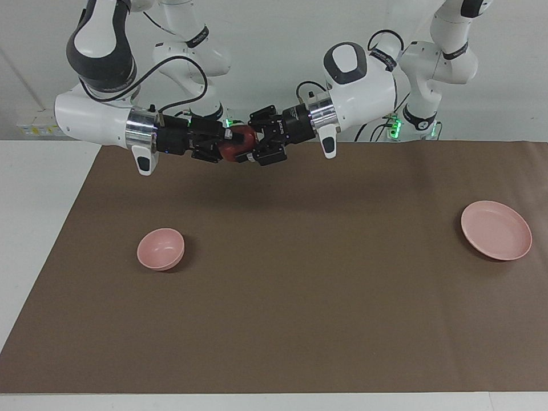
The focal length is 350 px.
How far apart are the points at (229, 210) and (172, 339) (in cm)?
39.3
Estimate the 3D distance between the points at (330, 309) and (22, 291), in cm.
79.4
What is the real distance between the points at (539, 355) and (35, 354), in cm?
118.4
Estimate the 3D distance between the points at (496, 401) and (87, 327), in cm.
96.7
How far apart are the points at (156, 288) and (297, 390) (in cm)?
44.4
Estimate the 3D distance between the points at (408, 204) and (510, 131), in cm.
138.1
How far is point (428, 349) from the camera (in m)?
0.837
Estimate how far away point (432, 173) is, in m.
1.157
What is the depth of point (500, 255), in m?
0.980
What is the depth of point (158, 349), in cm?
82.8
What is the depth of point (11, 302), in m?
0.885
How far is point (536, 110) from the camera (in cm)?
194.0
